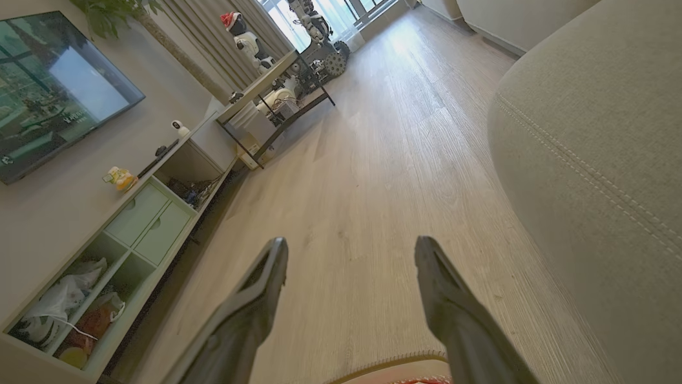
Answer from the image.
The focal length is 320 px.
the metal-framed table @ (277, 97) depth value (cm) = 310.1
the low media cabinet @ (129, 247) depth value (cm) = 151.8
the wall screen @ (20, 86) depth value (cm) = 179.1
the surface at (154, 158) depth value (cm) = 231.4
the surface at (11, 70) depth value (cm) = 179.7
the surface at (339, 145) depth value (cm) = 173.0
